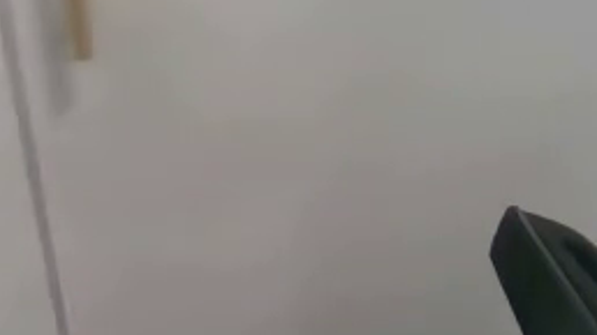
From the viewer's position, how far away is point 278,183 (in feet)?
1.383

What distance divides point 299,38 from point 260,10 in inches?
0.93

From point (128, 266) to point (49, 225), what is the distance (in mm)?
56

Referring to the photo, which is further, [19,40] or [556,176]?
[556,176]

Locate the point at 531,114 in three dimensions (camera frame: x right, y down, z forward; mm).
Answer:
(114, -25, 415)

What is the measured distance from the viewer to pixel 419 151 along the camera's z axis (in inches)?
16.55

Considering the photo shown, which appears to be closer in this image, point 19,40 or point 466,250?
point 19,40

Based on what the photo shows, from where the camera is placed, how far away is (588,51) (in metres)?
0.397

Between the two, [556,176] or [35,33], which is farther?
[556,176]

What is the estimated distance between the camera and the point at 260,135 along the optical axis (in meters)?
0.400

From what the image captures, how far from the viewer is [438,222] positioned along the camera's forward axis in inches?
17.91

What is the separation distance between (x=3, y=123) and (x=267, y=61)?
0.137m

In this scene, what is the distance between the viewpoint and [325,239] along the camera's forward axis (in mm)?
452

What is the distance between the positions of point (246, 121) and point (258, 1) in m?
0.065

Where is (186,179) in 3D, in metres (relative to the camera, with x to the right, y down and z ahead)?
(-0.062, 0.006, 0.411)

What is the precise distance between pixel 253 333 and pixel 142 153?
0.165m

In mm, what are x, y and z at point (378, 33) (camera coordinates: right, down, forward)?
(34, -61, 373)

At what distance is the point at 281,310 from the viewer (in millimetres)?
488

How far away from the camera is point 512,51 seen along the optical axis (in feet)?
1.281

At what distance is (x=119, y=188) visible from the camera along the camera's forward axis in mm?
410

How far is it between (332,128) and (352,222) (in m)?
0.069
